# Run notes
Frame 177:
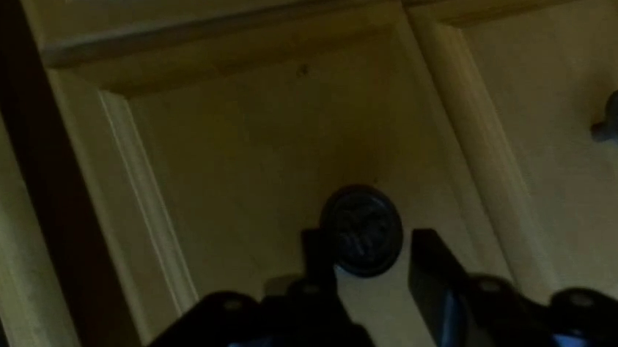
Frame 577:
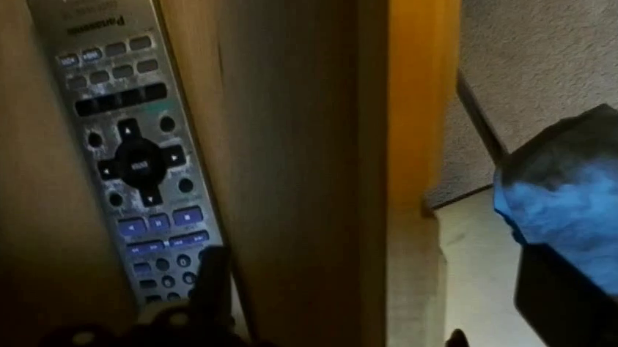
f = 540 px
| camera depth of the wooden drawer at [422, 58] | 5 inches |
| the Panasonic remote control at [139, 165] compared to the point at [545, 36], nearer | The Panasonic remote control at [139, 165] |
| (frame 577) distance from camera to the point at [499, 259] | 19 inches |
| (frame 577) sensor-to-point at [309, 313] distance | 10 inches |
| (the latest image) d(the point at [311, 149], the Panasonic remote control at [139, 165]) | 3 inches |
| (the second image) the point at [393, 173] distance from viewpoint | 5 inches |
